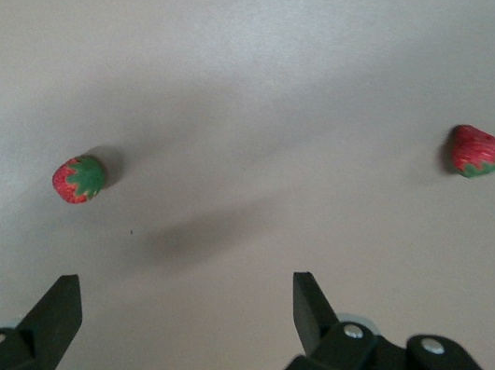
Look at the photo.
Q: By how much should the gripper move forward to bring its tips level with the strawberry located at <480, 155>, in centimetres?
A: 8.3 centimetres
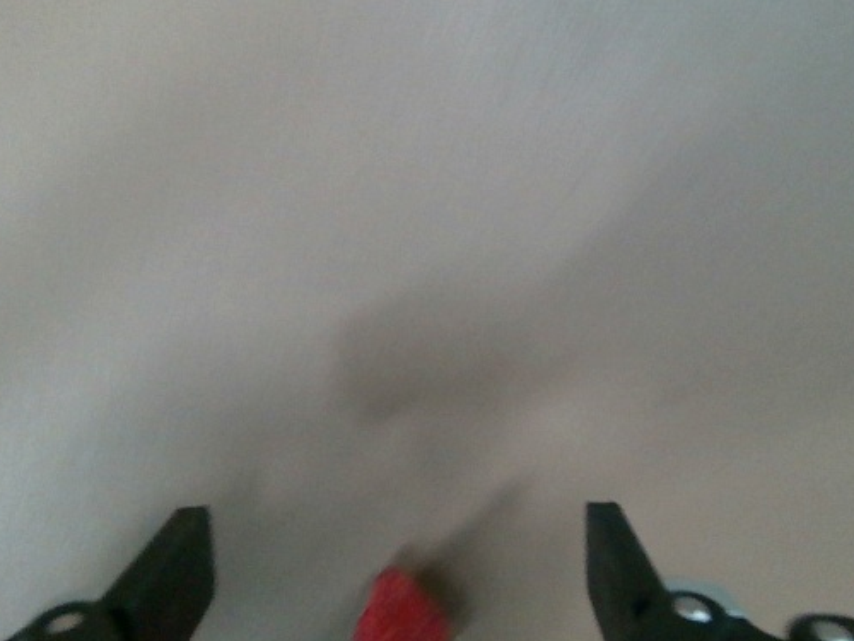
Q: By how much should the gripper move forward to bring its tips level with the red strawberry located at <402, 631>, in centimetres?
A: 3.9 centimetres
